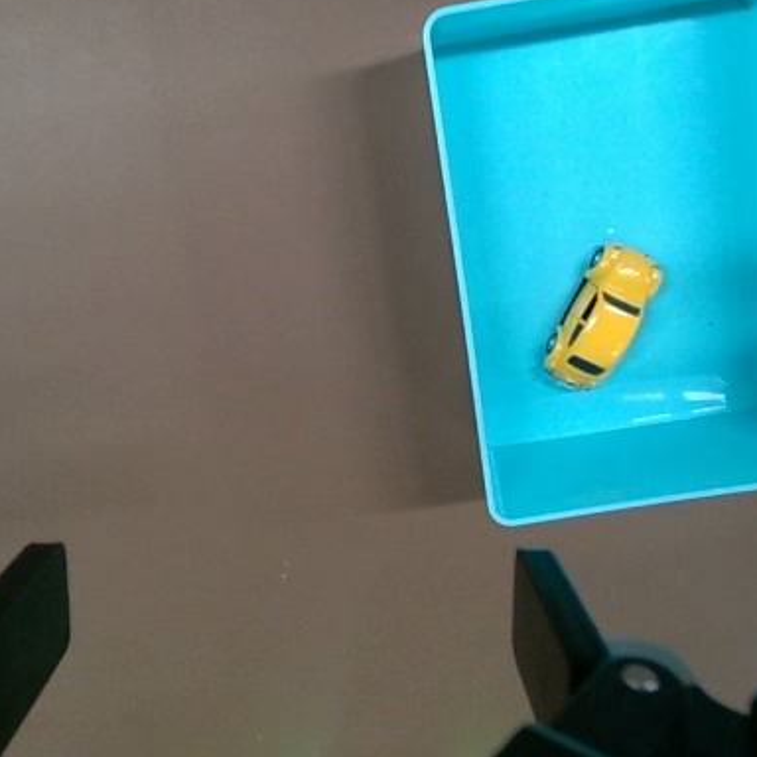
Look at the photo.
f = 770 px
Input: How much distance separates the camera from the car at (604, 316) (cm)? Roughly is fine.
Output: The camera sees the car at (604, 316) at a depth of 53cm.
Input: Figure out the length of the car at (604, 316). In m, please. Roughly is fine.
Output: The physical length of the car at (604, 316) comes to roughly 0.11m.
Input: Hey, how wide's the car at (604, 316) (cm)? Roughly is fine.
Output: For the car at (604, 316), the width is 5cm.
